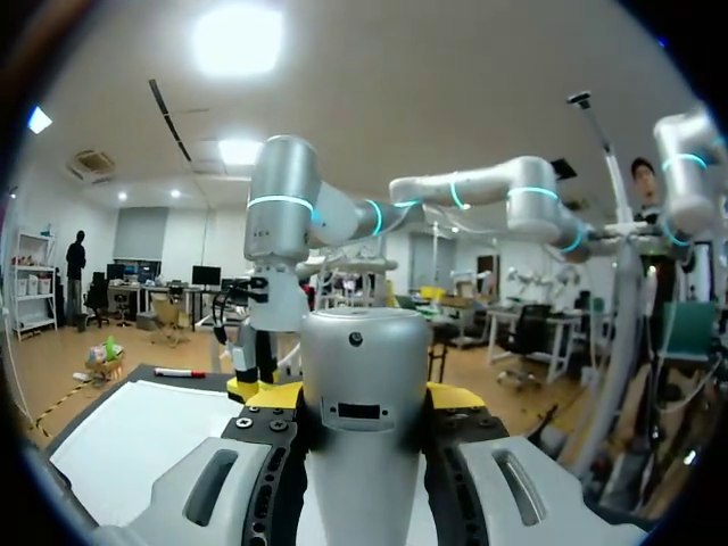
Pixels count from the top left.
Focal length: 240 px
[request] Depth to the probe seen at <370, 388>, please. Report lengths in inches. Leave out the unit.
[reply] 2.8
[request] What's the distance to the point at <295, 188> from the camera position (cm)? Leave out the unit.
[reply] 30.2
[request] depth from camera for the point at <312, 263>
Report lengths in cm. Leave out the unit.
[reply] 141.3
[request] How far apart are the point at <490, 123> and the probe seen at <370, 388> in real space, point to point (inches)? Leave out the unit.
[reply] 102.1
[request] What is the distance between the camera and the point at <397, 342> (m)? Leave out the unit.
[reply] 0.075
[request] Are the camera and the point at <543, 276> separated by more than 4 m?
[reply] No.
